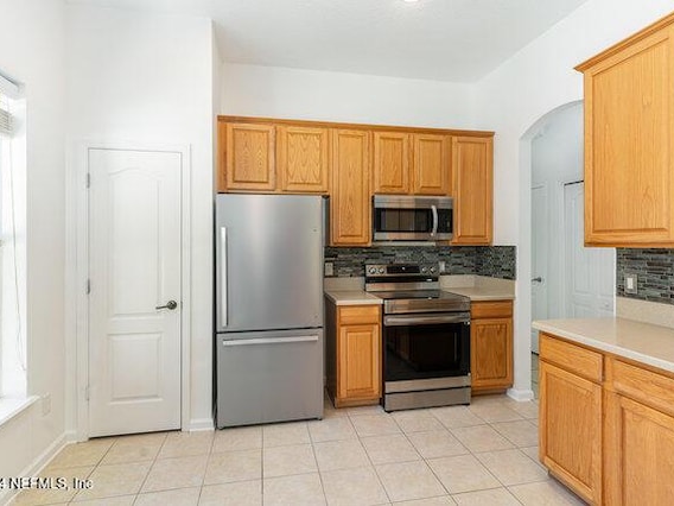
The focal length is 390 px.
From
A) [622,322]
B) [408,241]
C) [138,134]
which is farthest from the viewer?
[408,241]

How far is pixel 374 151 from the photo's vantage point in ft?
11.5

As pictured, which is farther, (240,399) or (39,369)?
(240,399)

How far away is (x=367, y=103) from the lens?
3899 mm

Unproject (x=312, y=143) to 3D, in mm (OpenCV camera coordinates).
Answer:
(-211, -955, 3377)

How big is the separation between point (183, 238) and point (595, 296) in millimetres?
3869

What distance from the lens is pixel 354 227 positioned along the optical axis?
346 centimetres

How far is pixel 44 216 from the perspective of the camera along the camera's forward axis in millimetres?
2414

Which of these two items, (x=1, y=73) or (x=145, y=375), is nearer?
(x=1, y=73)

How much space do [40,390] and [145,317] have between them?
2.30 feet

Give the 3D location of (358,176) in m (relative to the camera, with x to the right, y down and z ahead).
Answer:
(0.20, -0.68, 3.46)

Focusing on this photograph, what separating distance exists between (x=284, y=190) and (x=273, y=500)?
2.25 meters

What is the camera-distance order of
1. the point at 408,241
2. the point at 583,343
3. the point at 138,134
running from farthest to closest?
1. the point at 408,241
2. the point at 138,134
3. the point at 583,343

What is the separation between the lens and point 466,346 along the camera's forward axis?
130 inches

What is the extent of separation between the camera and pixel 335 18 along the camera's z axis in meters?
2.88

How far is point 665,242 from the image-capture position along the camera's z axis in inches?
71.3

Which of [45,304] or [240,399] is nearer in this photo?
[45,304]

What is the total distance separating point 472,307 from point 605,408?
159 cm

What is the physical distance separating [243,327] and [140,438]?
40.9 inches

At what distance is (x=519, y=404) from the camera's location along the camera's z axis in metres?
3.30

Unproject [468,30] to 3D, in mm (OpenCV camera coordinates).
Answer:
(1030, -1747, 3047)

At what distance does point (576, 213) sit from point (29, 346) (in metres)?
4.78

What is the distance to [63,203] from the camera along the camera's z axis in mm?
2629
